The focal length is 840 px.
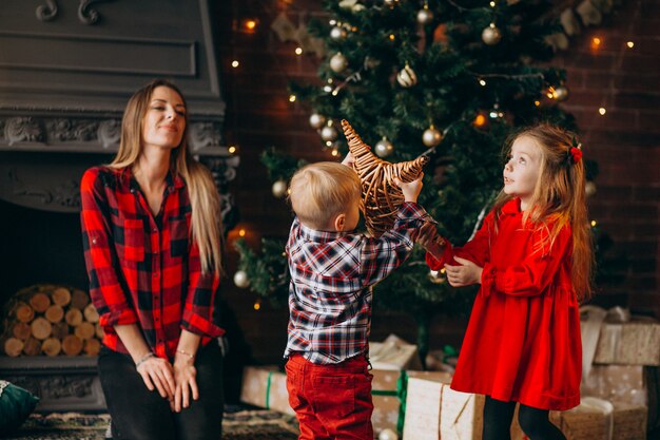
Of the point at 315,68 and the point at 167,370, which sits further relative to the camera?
the point at 315,68

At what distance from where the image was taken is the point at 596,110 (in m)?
4.25

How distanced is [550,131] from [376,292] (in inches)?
49.1

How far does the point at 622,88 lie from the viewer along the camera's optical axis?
426 centimetres

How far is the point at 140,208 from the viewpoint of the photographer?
250 cm

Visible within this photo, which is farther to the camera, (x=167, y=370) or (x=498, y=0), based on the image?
(x=498, y=0)

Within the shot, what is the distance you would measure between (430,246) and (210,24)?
1.69 metres

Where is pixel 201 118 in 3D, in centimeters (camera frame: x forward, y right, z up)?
(339, -51, 41)

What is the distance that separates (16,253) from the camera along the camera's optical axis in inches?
145

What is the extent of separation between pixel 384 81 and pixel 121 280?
4.52 ft

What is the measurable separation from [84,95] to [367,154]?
1.70 meters

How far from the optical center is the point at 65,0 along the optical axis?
334cm

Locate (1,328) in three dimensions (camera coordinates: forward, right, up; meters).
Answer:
(3.52, -1.37, -0.45)

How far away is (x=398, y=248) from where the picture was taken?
1.97 meters

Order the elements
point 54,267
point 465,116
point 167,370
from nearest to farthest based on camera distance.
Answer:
1. point 167,370
2. point 465,116
3. point 54,267

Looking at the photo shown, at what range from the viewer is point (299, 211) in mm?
1950

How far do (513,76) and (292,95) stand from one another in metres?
0.91

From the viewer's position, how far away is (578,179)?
7.39 ft

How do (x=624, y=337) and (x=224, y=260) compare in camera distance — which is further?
(x=624, y=337)

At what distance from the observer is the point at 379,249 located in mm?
1965

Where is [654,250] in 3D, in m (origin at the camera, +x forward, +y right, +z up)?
(4.34, 1.67, -0.16)

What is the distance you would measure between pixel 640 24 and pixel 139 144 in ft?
9.26

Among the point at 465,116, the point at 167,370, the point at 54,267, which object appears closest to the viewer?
the point at 167,370
